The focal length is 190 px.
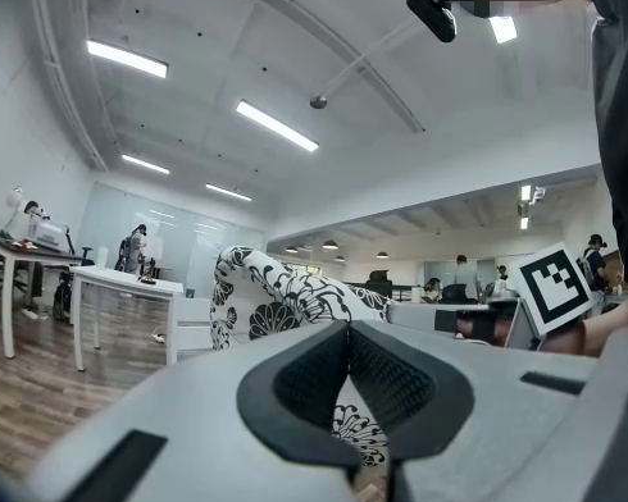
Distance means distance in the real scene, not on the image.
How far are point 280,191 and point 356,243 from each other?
3.28m

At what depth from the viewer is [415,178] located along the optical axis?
8.314 feet

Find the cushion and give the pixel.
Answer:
[267, 296]

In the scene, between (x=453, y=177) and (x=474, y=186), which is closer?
(x=474, y=186)

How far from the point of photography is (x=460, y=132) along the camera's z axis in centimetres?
192.9

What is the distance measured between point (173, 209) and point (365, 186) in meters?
5.26

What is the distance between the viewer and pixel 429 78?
1.61 metres

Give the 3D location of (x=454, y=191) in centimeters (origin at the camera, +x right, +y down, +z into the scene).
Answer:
(182.9, -75.9, 203.6)

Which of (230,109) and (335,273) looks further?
(335,273)

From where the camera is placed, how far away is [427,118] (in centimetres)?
223.9

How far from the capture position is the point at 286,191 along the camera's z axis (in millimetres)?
6183

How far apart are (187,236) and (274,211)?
2.93m

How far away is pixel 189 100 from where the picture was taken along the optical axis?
2748 mm

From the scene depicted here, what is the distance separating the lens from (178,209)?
16.695 feet

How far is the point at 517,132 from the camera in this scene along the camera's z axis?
130.1cm

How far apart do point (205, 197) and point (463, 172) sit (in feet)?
21.12

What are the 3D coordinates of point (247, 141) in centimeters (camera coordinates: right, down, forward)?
(-156.2, -241.1, 391.8)

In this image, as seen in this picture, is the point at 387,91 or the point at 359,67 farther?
the point at 387,91
